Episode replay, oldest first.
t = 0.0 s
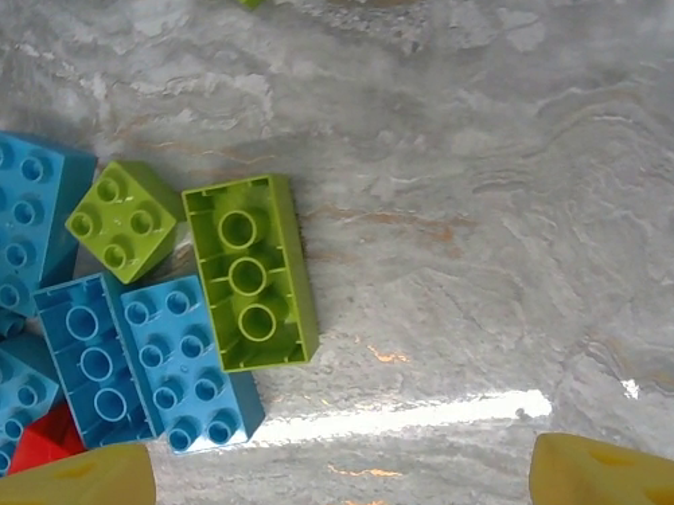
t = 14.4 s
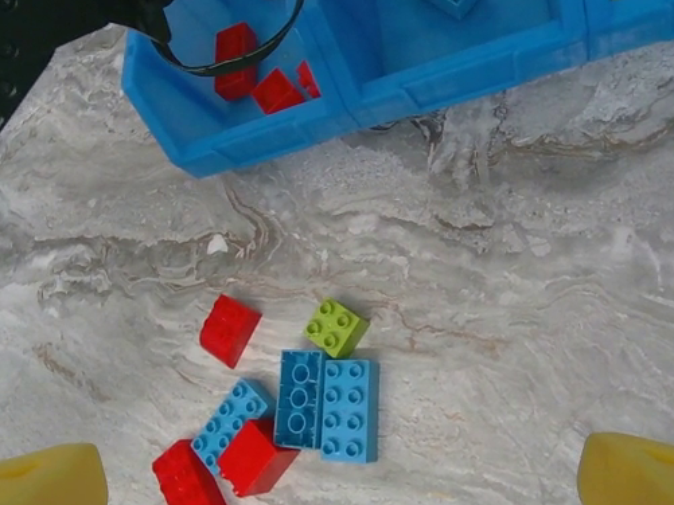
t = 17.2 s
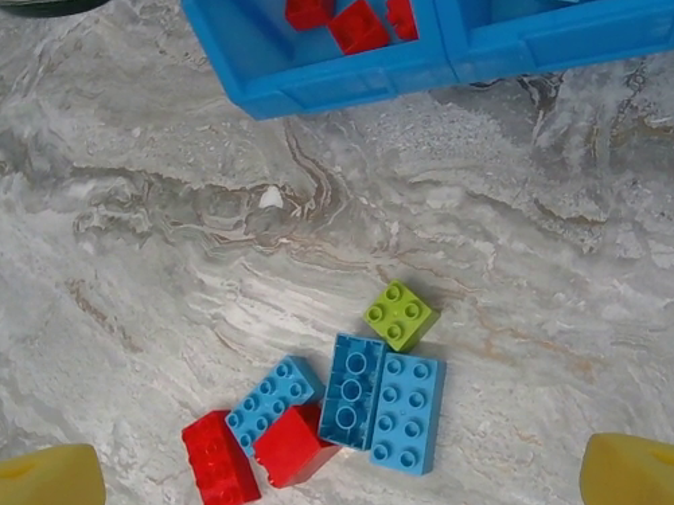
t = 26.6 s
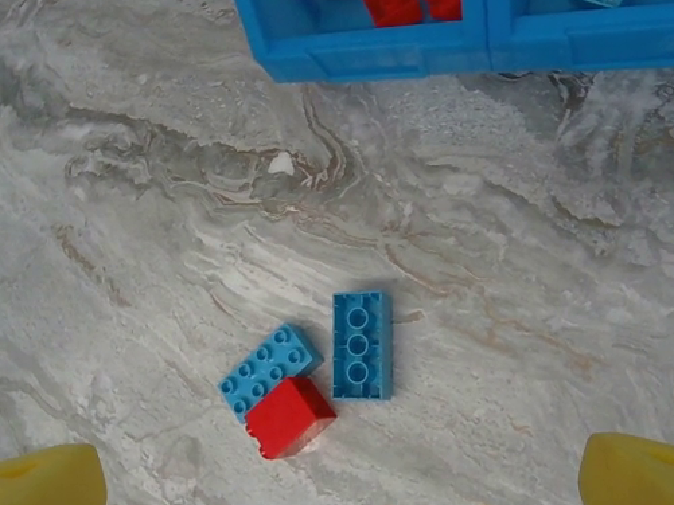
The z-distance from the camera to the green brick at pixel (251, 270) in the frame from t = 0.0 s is 18 centimeters.
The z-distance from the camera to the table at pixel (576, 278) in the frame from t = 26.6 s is 29 centimeters.
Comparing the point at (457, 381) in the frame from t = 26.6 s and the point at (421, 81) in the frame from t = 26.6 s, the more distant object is the point at (421, 81) in the frame from t = 26.6 s.
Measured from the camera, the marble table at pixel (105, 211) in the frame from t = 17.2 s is 48 centimeters away.
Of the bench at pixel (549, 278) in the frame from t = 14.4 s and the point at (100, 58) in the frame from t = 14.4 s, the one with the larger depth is the point at (100, 58) in the frame from t = 14.4 s.
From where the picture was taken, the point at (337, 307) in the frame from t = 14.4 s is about 36 centimeters away.
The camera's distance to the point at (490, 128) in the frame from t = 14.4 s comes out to 37 centimeters.
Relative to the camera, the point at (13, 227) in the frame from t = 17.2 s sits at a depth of 54 centimeters.
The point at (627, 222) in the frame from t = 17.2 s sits 28 centimeters from the camera.
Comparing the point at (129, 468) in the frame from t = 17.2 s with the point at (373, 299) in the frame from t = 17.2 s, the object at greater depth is the point at (129, 468) in the frame from t = 17.2 s.
